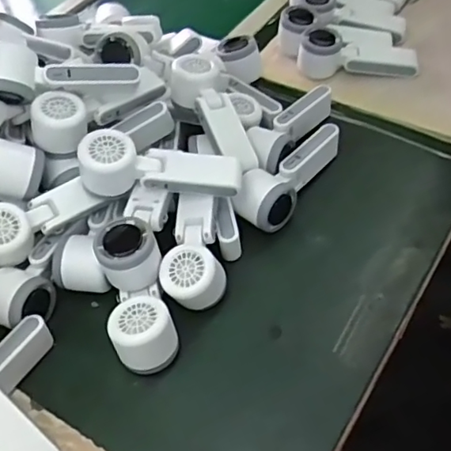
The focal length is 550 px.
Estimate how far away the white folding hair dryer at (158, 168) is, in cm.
58.4
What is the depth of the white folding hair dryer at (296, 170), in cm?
64.8
